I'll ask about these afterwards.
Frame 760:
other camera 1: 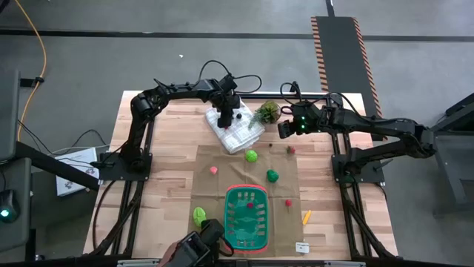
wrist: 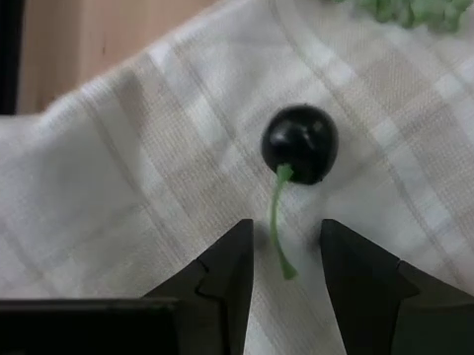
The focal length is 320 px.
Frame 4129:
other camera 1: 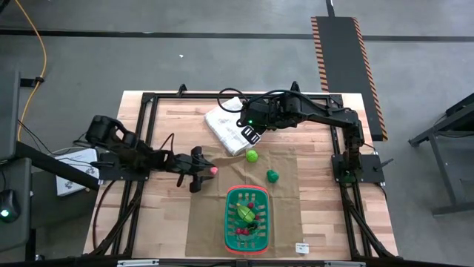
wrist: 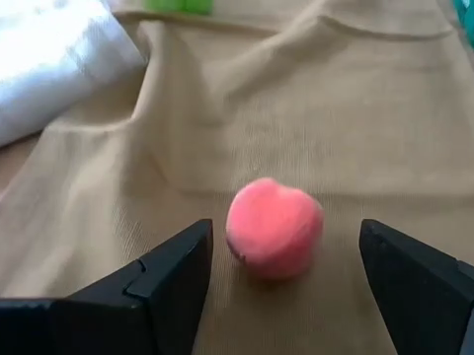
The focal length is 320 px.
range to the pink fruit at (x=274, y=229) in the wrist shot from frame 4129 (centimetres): 9.6
